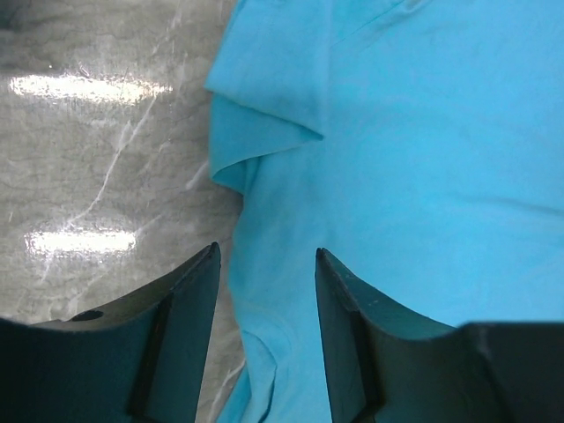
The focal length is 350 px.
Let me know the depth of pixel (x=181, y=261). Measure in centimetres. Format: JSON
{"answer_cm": 22.7}

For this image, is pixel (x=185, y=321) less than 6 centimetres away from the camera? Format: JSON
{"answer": false}

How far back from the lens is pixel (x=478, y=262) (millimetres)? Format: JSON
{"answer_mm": 309}

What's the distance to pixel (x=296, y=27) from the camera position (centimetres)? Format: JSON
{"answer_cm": 20.3}

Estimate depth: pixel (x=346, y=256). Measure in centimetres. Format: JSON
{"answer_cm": 26.1}

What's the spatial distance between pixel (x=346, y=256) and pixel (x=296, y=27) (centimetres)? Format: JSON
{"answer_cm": 16.0}

